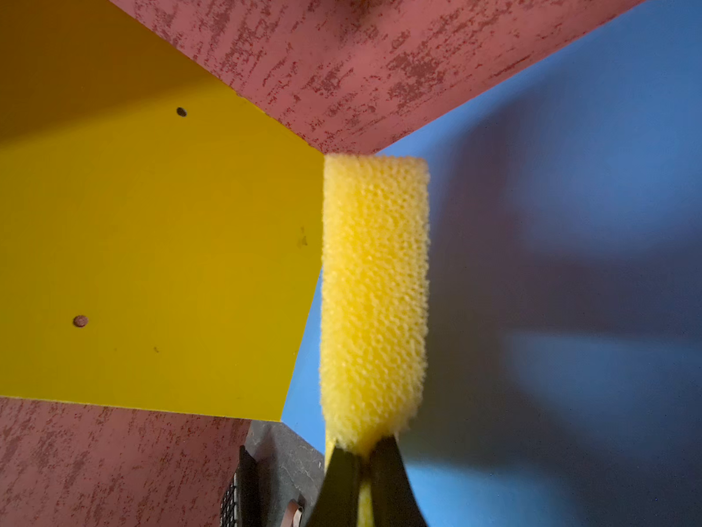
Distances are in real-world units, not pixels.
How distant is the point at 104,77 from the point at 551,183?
0.785 feet

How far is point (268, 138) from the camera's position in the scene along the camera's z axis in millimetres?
227

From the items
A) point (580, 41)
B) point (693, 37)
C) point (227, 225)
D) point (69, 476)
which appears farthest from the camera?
point (69, 476)

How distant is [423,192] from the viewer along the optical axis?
7.5 cm

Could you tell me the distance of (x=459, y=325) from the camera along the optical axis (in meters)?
0.123

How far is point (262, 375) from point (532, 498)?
171 mm

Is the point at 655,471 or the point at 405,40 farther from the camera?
the point at 405,40

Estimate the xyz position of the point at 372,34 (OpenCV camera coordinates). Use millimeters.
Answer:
(21, -200, 269)

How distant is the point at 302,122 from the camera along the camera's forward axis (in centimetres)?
41.3

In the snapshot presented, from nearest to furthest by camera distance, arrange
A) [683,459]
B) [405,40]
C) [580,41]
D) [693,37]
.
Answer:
[683,459], [693,37], [580,41], [405,40]

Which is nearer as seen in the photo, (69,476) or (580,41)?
(580,41)

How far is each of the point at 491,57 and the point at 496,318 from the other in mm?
254

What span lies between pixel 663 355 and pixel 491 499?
0.064m

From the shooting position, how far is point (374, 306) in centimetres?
7.4

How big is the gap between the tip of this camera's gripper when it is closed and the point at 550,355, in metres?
0.067

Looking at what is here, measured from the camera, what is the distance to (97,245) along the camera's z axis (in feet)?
0.540

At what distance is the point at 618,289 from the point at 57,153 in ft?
0.831

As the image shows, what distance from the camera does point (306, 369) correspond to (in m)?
0.214

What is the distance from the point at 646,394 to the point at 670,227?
0.046 meters

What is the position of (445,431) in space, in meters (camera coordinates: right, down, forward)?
(0.036, 0.060, 0.114)

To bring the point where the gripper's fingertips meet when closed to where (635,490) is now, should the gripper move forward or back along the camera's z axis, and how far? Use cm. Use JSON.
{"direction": "back", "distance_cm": 2.2}

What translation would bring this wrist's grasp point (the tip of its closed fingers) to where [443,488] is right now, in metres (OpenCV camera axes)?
(0.032, 0.028, 0.013)

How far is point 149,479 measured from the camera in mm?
520

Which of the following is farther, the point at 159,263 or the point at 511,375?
the point at 159,263

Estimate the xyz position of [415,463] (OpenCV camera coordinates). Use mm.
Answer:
(26, 75, 120)

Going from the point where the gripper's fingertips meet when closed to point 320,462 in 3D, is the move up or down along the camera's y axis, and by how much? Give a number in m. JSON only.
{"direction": "down", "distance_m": 0.186}

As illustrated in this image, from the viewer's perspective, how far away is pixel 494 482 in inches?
3.79
